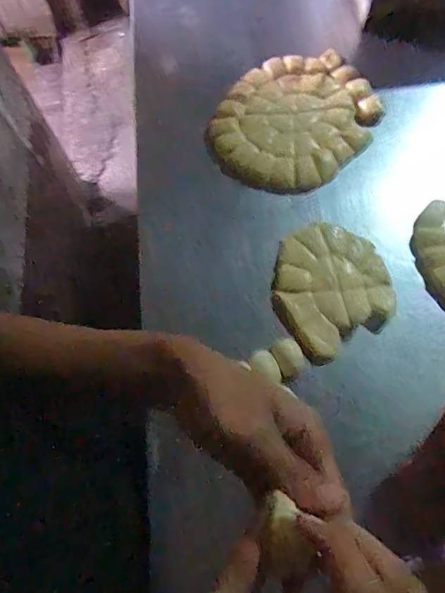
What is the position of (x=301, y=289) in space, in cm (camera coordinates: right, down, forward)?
(10.2, -0.9, 57.0)

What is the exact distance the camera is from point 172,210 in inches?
24.53

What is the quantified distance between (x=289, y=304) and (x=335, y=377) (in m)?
0.107

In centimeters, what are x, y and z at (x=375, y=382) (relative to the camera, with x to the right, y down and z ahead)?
(19.1, 10.7, 55.3)

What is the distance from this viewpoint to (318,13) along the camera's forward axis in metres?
1.046

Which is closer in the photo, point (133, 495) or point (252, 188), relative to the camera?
point (133, 495)

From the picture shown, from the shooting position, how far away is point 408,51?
2.525 feet

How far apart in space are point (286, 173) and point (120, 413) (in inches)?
15.82

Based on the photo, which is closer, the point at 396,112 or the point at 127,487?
the point at 127,487

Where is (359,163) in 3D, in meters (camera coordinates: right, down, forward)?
(0.199, -0.193, 0.646)

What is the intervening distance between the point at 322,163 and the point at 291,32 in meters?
0.618

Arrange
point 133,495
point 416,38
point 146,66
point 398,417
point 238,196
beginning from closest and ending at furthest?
point 133,495
point 398,417
point 238,196
point 416,38
point 146,66

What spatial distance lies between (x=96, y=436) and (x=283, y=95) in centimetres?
53.6

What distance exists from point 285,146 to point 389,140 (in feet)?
0.514

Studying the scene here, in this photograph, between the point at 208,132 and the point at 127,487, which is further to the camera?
the point at 208,132

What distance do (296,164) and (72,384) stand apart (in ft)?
1.399

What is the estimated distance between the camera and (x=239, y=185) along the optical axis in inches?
24.62

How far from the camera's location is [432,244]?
59.1 cm

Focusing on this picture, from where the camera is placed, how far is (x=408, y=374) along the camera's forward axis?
556mm

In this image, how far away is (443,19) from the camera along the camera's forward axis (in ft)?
2.414

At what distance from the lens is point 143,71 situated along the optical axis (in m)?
1.056

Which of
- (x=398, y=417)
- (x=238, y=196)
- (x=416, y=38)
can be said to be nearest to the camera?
(x=398, y=417)

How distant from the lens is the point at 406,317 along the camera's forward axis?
1.882 ft
